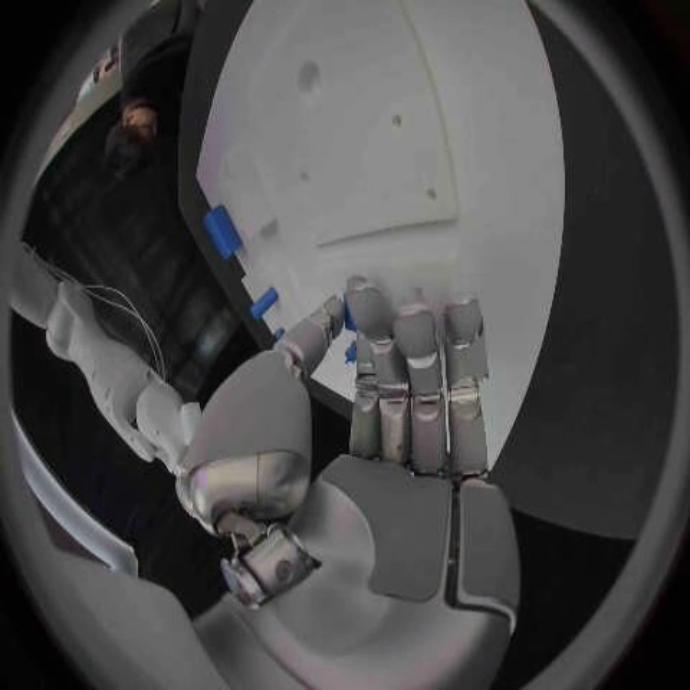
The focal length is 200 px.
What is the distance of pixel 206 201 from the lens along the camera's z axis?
25.4 centimetres

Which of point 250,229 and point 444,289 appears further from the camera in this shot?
point 250,229

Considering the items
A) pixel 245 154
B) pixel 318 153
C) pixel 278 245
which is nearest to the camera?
pixel 318 153

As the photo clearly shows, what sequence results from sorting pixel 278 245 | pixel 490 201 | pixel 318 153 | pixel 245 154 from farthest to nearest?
pixel 278 245, pixel 245 154, pixel 318 153, pixel 490 201

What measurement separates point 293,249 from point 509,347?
189 millimetres

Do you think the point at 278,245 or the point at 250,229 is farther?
the point at 278,245

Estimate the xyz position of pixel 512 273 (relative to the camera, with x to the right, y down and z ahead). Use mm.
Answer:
(84, -29, 74)

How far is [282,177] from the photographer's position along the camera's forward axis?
0.127 metres

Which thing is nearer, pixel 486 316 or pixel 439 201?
pixel 439 201

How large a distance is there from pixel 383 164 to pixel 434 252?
4.7 centimetres

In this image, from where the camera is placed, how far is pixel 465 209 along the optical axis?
2.89 inches

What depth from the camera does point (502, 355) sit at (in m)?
0.102

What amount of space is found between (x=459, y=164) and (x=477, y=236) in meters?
0.029

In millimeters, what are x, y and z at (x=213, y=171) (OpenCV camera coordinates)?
(-180, -187, 180)

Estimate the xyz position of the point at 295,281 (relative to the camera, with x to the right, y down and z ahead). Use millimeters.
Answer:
(-58, -57, 203)

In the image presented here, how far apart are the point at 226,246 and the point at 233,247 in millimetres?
10

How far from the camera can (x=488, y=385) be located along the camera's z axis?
0.123 metres

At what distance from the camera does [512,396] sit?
0.111 m

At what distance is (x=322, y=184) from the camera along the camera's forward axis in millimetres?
105

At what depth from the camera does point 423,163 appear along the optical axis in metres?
0.067

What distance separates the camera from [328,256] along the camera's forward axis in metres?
0.152

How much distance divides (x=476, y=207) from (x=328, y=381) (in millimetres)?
324

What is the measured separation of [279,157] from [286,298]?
0.135 meters
